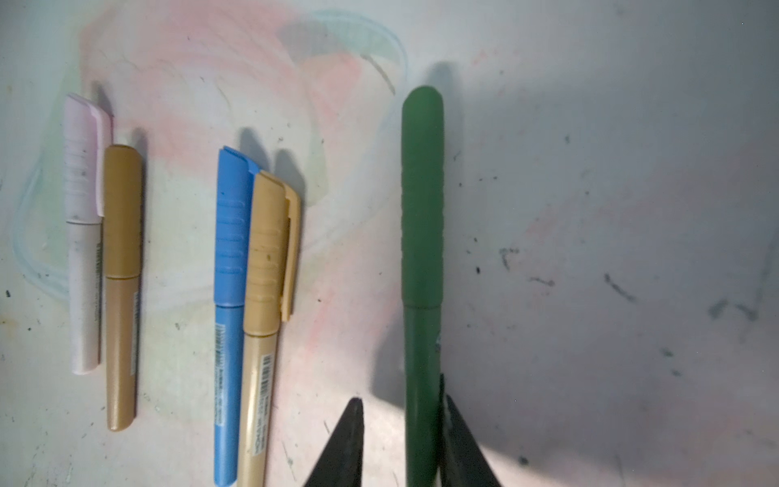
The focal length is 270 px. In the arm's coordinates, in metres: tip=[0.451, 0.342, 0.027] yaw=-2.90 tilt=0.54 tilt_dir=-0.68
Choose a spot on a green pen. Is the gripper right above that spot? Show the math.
Green pen: at (423, 236)
Spot straight below the gripper: (400, 399)
Offset right in the image ≈ 0.012 m
Offset up in the image ≈ 0.056 m
Image right, in the arm's axes = (cos(yaw), sin(yaw)) = (cos(-2.90), sin(-2.90)) = (-0.971, -0.239)
Image up, in the arm's axes = (-sin(yaw), cos(yaw)) = (0.239, -0.971)
Move = offset right × image right + offset up × image up = 0.012 × (-0.971, -0.239) + 0.056 × (0.239, -0.971) = (0.002, -0.057) m
New position = tip + move = (0.451, 0.342) + (0.002, -0.057) = (0.453, 0.285) m
Distance to move = √(0.002² + (-0.057)²) = 0.057 m
Lined up (within 0.02 m)? 0.057 ≥ 0.02, so no
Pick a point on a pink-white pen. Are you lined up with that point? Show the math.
Pink-white pen: at (83, 236)
Spot straight below the gripper: (400, 399)
Offset right in the image ≈ -0.169 m
Offset up in the image ≈ 0.059 m
Image right, in the arm's axes = (cos(yaw), sin(yaw)) = (cos(-2.90), sin(-2.90)) = (-0.971, -0.239)
Image up, in the arm's axes = (-sin(yaw), cos(yaw)) = (0.239, -0.971)
Move = offset right × image right + offset up × image up = -0.169 × (-0.971, -0.239) + 0.059 × (0.239, -0.971) = (0.178, -0.017) m
New position = tip + move = (0.451, 0.342) + (0.178, -0.017) = (0.629, 0.325) m
Distance to move = √(0.178² + (-0.017)²) = 0.179 m
Lined up (within 0.02 m)? 0.179 ≥ 0.02, so no
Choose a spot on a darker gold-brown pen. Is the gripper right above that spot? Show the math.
Darker gold-brown pen: at (121, 287)
Spot straight below the gripper: (400, 399)
Offset right in the image ≈ -0.140 m
Offset up in the image ≈ 0.035 m
Image right, in the arm's axes = (cos(yaw), sin(yaw)) = (cos(-2.90), sin(-2.90)) = (-0.971, -0.239)
Image up, in the arm's axes = (-sin(yaw), cos(yaw)) = (0.239, -0.971)
Move = offset right × image right + offset up × image up = -0.140 × (-0.971, -0.239) + 0.035 × (0.239, -0.971) = (0.144, -0.001) m
New position = tip + move = (0.451, 0.342) + (0.144, -0.001) = (0.595, 0.341) m
Distance to move = √(0.144² + (-0.001)²) = 0.144 m
Lined up (within 0.02 m)? 0.144 ≥ 0.02, so no
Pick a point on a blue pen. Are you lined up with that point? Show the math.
Blue pen: at (229, 312)
Spot straight below the gripper: (400, 399)
Offset right in the image ≈ -0.068 m
Offset up in the image ≈ 0.028 m
Image right, in the arm's axes = (cos(yaw), sin(yaw)) = (cos(-2.90), sin(-2.90)) = (-0.971, -0.239)
Image up, in the arm's axes = (-sin(yaw), cos(yaw)) = (0.239, -0.971)
Move = offset right × image right + offset up × image up = -0.068 × (-0.971, -0.239) + 0.028 × (0.239, -0.971) = (0.073, -0.011) m
New position = tip + move = (0.451, 0.342) + (0.073, -0.011) = (0.524, 0.331) m
Distance to move = √(0.073² + (-0.011)²) = 0.074 m
Lined up (within 0.02 m)? 0.074 ≥ 0.02, so no
